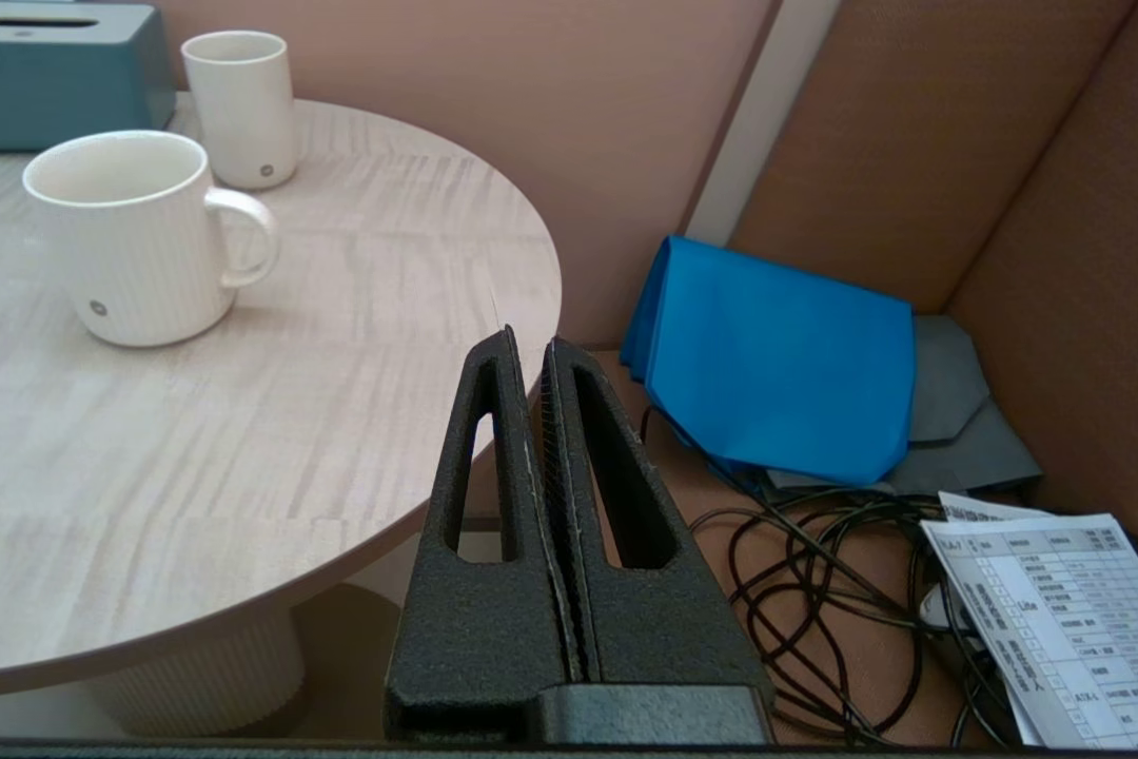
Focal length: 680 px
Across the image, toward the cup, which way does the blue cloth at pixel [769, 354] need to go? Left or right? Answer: Left.
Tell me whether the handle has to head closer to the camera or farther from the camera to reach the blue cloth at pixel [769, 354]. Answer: Farther.
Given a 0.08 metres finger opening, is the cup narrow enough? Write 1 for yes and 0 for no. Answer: 0
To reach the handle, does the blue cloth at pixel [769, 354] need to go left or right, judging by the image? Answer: Left.
